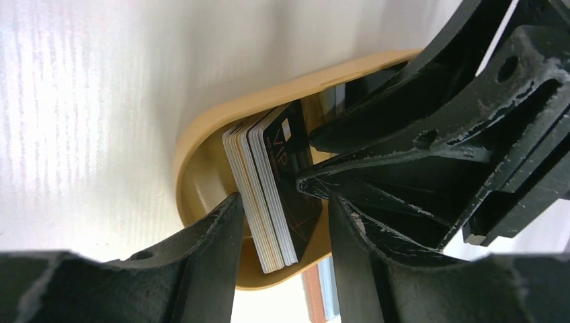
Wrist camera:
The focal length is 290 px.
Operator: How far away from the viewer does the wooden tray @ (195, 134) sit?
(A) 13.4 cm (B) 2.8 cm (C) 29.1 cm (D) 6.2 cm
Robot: A
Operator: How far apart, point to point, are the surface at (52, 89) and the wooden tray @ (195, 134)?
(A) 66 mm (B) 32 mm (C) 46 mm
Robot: A
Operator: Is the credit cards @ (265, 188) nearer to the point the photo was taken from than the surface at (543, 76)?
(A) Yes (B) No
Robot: B
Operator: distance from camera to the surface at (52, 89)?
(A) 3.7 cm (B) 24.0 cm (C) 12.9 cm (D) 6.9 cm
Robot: C
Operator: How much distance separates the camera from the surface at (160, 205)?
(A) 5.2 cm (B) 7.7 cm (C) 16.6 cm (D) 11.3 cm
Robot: C
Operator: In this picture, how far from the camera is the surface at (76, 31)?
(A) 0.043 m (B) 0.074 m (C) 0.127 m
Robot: C
